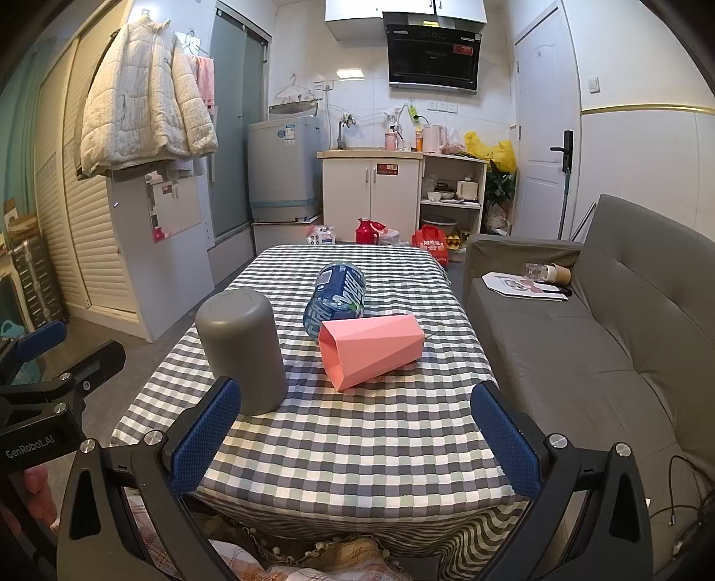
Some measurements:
Comparing how far the point at (130,201) and the point at (327,303) are from the camera, the nearer is the point at (327,303).
A straight line from the point at (154,330) to the point at (130,201) would be 644 mm long.
Of the point at (401,210) and the point at (154,330), the one farther from the camera is the point at (401,210).
The z-distance from the camera to the point at (515,131) is 1669 mm.
Seen from the camera, the point at (206,495) lies at a depth of 155 mm.
The point at (375,405) has a depth from the camera of 245 mm.
